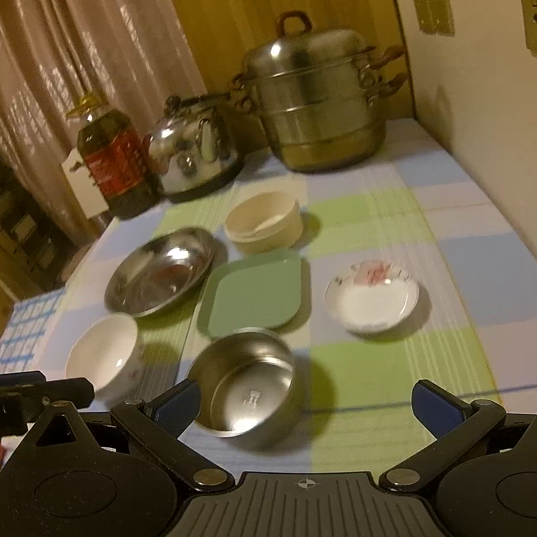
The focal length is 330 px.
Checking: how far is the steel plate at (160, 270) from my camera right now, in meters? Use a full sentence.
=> The steel plate at (160, 270) appears at a camera distance of 0.535 meters.
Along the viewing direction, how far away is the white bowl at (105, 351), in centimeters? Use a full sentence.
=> From the viewpoint of this photo, the white bowl at (105, 351) is 38.7 centimeters away.
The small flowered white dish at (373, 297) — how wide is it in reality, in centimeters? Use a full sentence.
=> The real-world width of the small flowered white dish at (373, 297) is close to 9.8 centimeters.
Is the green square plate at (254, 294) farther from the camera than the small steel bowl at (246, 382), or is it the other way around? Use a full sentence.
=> When the green square plate at (254, 294) and the small steel bowl at (246, 382) are compared by camera distance, the farther is the green square plate.
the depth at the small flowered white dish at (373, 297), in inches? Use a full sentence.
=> The depth of the small flowered white dish at (373, 297) is 14.8 inches.
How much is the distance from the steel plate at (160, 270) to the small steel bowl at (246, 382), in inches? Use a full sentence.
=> A string stretched from the steel plate at (160, 270) to the small steel bowl at (246, 382) would measure 12.2 inches.
